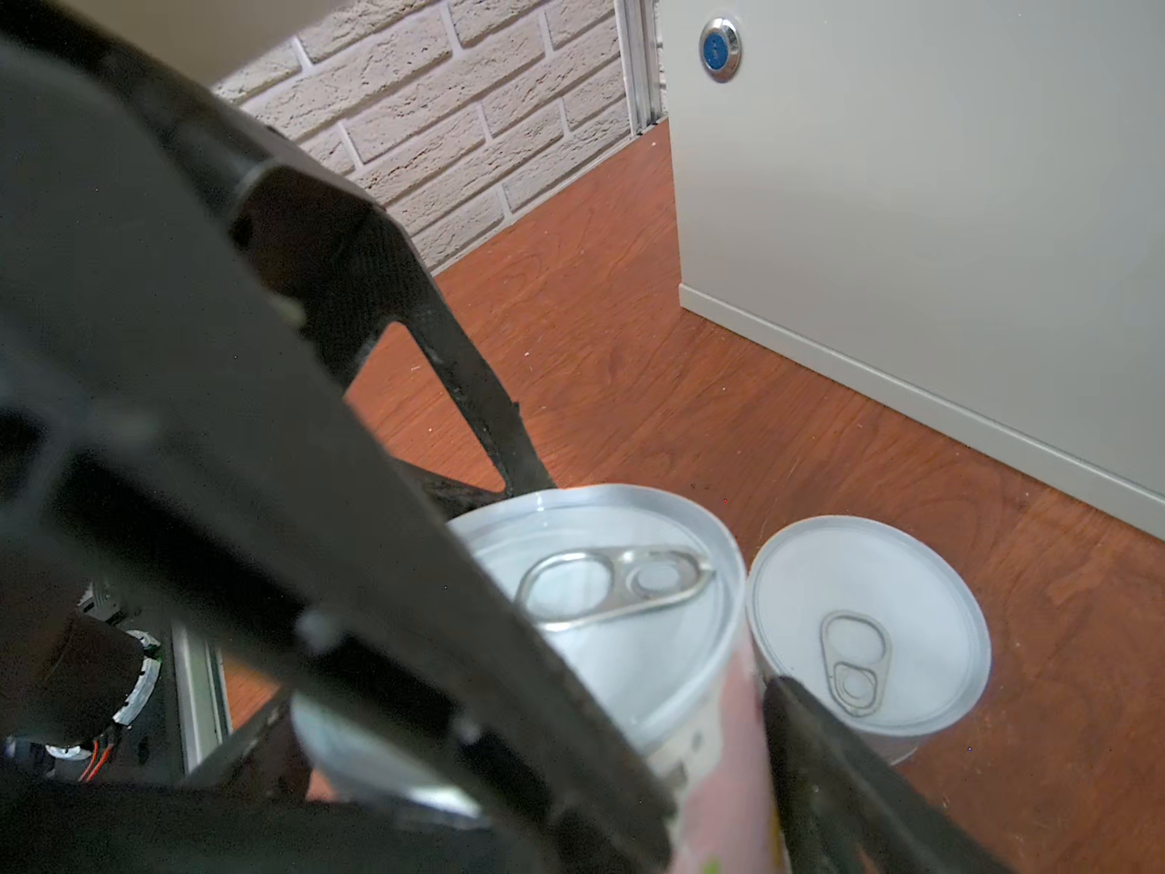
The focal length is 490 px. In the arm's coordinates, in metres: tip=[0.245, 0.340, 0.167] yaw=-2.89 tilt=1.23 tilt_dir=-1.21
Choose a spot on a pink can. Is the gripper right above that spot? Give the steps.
Pink can: pixel (622, 629)
Spot straight below the gripper: (645, 814)
Offset right in the picture ≈ 0.023 m (measured parallel to the ground, though from here the point appears left of the landing spot)
Offset up in the picture ≈ 0.000 m
Picture right, in the arm's axes = (cos(yaw), sin(yaw)) = (cos(-2.89), sin(-2.89)) = (-0.969, -0.249)
Picture up, in the arm's axes = (-sin(yaw), cos(yaw)) = (0.249, -0.969)
Move = offset right × picture right + offset up × picture up = 0.023 × (-0.969, -0.249) + 0.000 × (0.249, -0.969) = (-0.022, -0.006) m
Target = tip + move = (0.245, 0.340) + (-0.022, -0.006) = (0.223, 0.334) m
Length of the move = √((-0.022)² + (-0.006)²) = 0.023 m
Lined up (within 0.02 m)? 0.023 ≥ 0.02, so no
